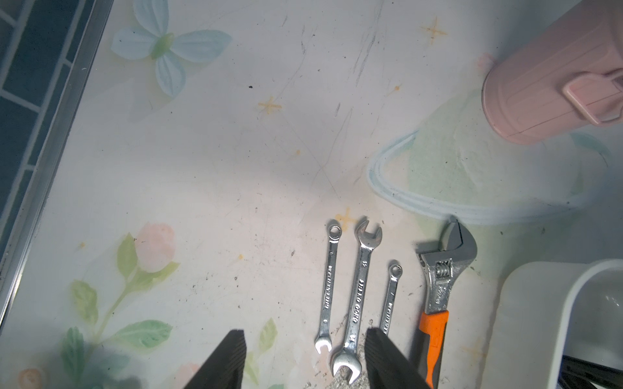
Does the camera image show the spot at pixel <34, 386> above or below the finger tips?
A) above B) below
B
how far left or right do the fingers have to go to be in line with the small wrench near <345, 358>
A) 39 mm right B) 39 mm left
A
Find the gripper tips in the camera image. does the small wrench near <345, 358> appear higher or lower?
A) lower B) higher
A
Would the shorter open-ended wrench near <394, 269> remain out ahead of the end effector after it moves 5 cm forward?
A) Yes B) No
A
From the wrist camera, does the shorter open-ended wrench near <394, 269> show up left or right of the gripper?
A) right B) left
A
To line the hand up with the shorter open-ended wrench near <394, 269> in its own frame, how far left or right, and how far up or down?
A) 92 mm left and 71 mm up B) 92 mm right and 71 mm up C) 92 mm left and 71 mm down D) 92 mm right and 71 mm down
D
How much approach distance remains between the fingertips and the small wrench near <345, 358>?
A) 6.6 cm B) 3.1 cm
A
